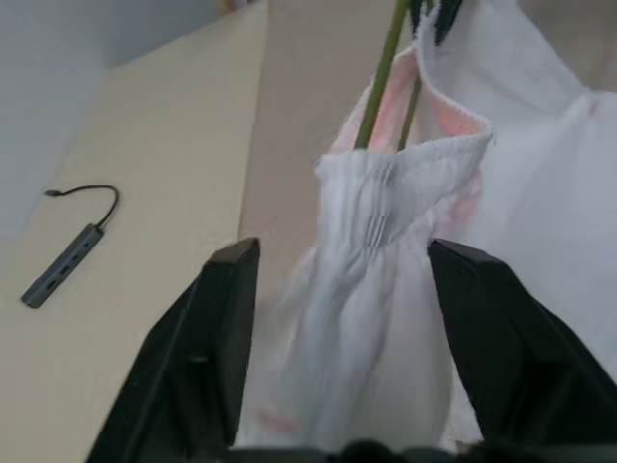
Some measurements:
Of the spot at pixel (487, 427) and the spot at pixel (583, 221), the camera is farther from the spot at pixel (583, 221).
Comparing how far the spot at pixel (250, 60) and the spot at pixel (86, 253) are from the camera, the nearer is the spot at pixel (86, 253).
The camera sees the spot at pixel (196, 187) at a depth of 43 cm.
The direct distance between the spot at pixel (68, 253) and the spot at pixel (487, 427) works out to 49 cm.
The camera sees the spot at pixel (33, 327) at a depth of 42 cm.
The spot at pixel (68, 253) has a depth from the camera of 45 cm.
